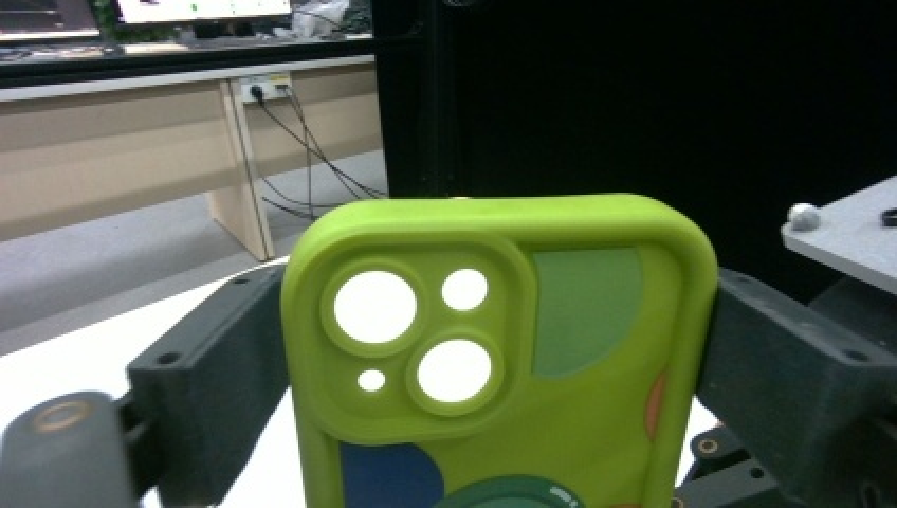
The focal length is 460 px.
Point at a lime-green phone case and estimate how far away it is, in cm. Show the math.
Location: (496, 318)
Edges: (286, 351), (701, 351)
Apparent span = 701 − 286 = 415 px
Physical span ≈ 7.7 cm
Depth = focal length × physical span ÷ apparent span = 460 × 7.7 ÷ 415 = 8.5 cm
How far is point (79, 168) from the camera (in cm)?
131.7
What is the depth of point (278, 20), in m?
1.759
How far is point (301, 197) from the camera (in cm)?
218.0
